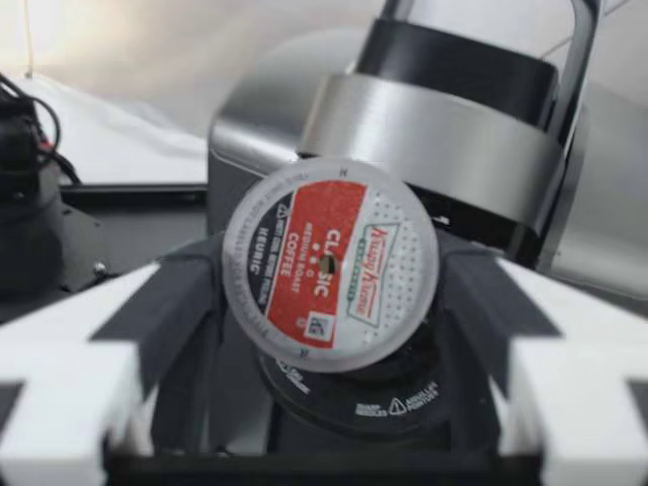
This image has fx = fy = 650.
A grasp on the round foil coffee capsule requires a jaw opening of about 3.8 centimeters.
